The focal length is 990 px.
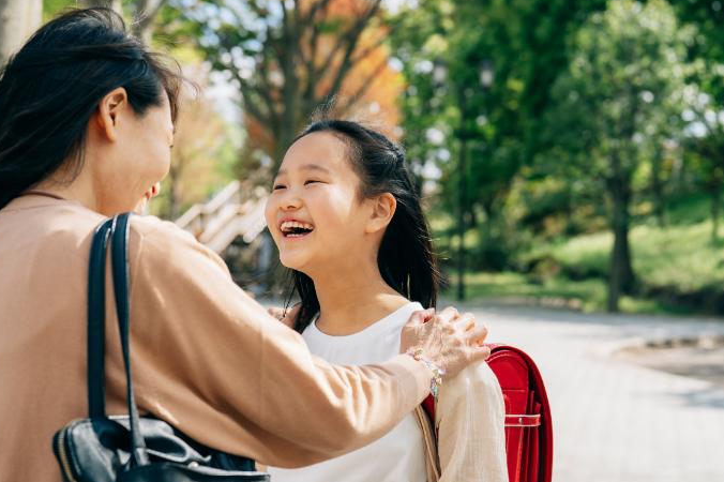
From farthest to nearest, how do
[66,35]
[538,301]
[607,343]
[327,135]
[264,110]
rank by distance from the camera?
[538,301]
[264,110]
[607,343]
[327,135]
[66,35]

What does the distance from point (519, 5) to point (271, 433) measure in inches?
1106

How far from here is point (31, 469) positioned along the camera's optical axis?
1569mm

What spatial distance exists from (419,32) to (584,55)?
18.6ft

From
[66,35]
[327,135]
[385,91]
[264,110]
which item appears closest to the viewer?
[66,35]

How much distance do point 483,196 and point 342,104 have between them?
15085 mm

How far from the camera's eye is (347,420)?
1.68 metres

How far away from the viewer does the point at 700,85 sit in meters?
25.6

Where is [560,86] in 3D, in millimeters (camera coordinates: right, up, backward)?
(4616, 3595, -22974)

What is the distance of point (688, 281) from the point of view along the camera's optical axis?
25644 mm

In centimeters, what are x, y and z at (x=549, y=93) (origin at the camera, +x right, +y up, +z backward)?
(490, 384, -2577)

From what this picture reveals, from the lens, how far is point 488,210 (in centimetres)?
3975

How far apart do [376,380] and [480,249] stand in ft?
123

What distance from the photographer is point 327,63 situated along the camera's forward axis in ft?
60.3

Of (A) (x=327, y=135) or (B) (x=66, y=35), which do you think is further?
(A) (x=327, y=135)

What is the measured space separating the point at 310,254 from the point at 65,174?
0.79 metres

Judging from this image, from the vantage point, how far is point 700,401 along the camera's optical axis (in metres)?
10.8

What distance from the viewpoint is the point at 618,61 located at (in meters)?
22.3

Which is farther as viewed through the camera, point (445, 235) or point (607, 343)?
point (445, 235)

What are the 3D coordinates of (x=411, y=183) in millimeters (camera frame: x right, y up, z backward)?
(138, 159, -2737)

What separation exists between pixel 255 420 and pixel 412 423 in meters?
0.69

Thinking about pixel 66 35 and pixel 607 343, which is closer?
pixel 66 35

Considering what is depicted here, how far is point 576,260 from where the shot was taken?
111ft
